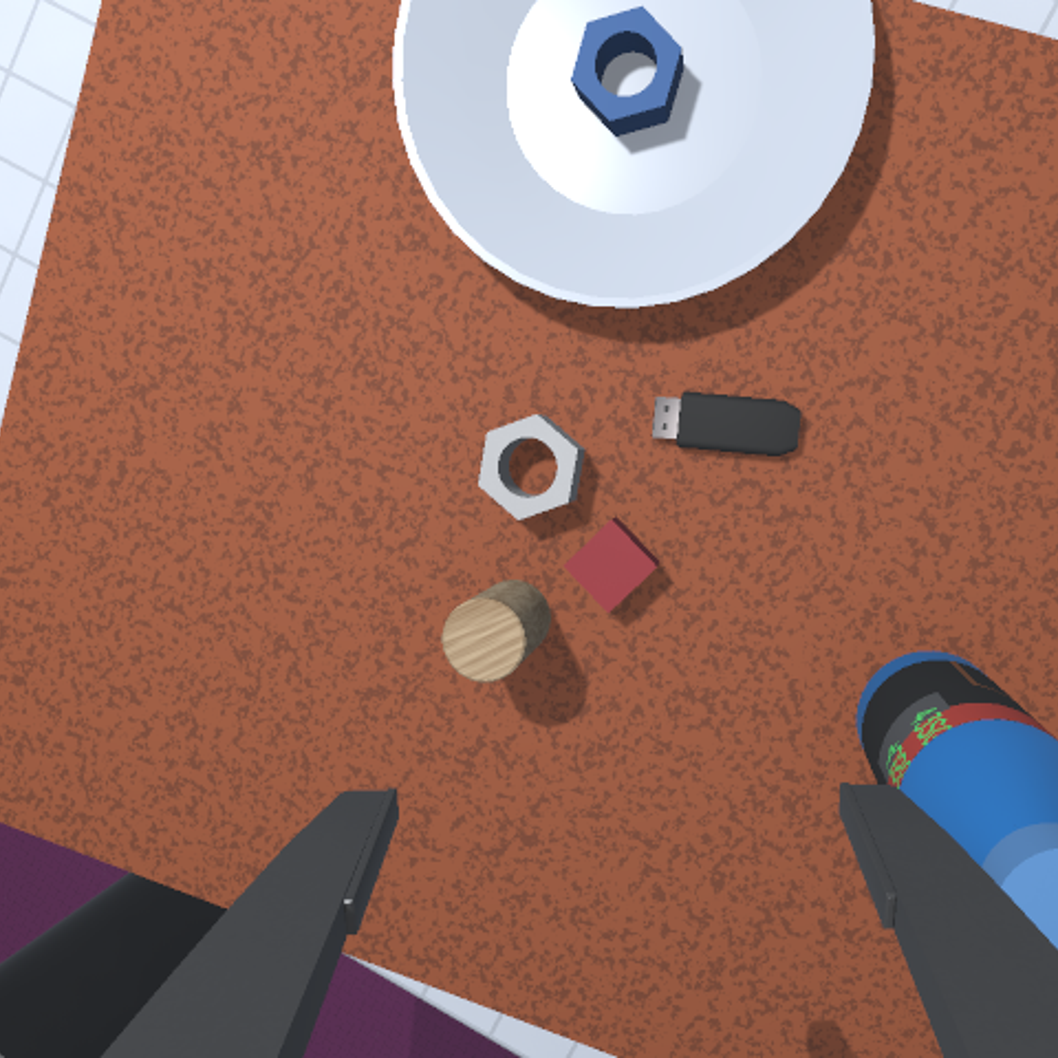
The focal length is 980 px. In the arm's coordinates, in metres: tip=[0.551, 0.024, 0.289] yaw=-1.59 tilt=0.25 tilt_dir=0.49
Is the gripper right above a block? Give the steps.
Block: at (611, 565)
Going straight down, the gripper lands at: (685, 593)
Gap right in the image ≈ -0.024 m
Gap up in the image ≈ 0.012 m
Image right, in the arm's axes = (cos(yaw), sin(yaw)) = (cos(-1.59), sin(-1.59)) = (-0.019, -1.000)
Image up, in the arm's axes = (-sin(yaw), cos(yaw)) = (1.000, -0.019)
Move = gap right × image right + gap up × image up = -0.024 × (-0.019, -1.000) + 0.012 × (1.000, -0.019) = (0.012, 0.024) m
New position = tip + move = (0.551, 0.024) + (0.012, 0.024) = (0.563, 0.048) m
Distance to move = √(0.012² + 0.024²) = 0.027 m
Lined up (within 0.02 m)? 0.027 ≥ 0.02, so no
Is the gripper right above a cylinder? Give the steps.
Cylinder: at (497, 631)
Going straight down, the gripper lands at: (685, 593)
Gap right in the image ≈ -0.058 m
Gap up in the image ≈ -0.006 m
Image right, in the arm's axes = (cos(yaw), sin(yaw)) = (cos(-1.59), sin(-1.59)) = (-0.019, -1.000)
Image up, in the arm's axes = (-sin(yaw), cos(yaw)) = (1.000, -0.019)
Move = gap right × image right + gap up × image up = -0.058 × (-0.019, -1.000) + (-0.006) × (1.000, -0.019) = (-0.005, 0.058) m
New position = tip + move = (0.551, 0.024) + (-0.005, 0.058) = (0.546, 0.082) m
Distance to move = √((-0.005)² + 0.058²) = 0.058 m
Lined up (within 0.02 m)? 0.058 ≥ 0.02, so no
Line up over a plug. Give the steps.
Plug: at (728, 424)
Going straight down, the gripper lands at: (685, 593)
Gap right in the image ≈ 0.016 m
Gap up in the image ≈ 0.060 m
Image right, in the arm's axes = (cos(yaw), sin(yaw)) = (cos(-1.59), sin(-1.59)) = (-0.019, -1.000)
Image up, in the arm's axes = (-sin(yaw), cos(yaw)) = (1.000, -0.019)
Move = gap right × image right + gap up × image up = 0.016 × (-0.019, -1.000) + 0.060 × (1.000, -0.019) = (0.060, -0.017) m
New position = tip + move = (0.551, 0.024) + (0.060, -0.017) = (0.611, 0.007) m
Distance to move = √(0.060² + (-0.017)²) = 0.062 m
Lined up to begin with (within 0.02 m)? 0.062 ≥ 0.02, so no
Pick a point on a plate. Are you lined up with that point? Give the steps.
Plate: at (644, 186)
Going straight down, the gripper lands at: (685, 593)
Gap right in the image ≈ -0.013 m
Gap up in the image ≈ 0.142 m
Image right, in the arm's axes = (cos(yaw), sin(yaw)) = (cos(-1.59), sin(-1.59)) = (-0.019, -1.000)
Image up, in the arm's axes = (-sin(yaw), cos(yaw)) = (1.000, -0.019)
Move = gap right × image right + gap up × image up = -0.013 × (-0.019, -1.000) + 0.142 × (1.000, -0.019) = (0.142, 0.010) m
New position = tip + move = (0.551, 0.024) + (0.142, 0.010) = (0.693, 0.034) m
Distance to move = √(0.142² + 0.010²) = 0.142 m
Lined up (within 0.02 m)? 0.142 ≥ 0.02, so no
